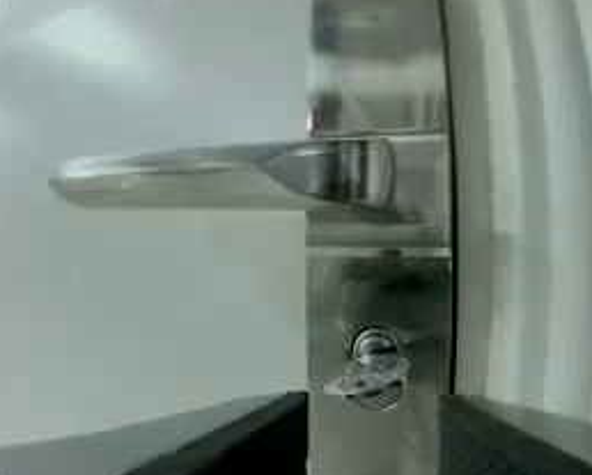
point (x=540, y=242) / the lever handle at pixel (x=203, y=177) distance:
11.5 cm
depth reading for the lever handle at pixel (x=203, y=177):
10.5 cm
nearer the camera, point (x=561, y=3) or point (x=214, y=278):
point (x=561, y=3)
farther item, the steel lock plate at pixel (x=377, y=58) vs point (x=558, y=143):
the steel lock plate at pixel (x=377, y=58)
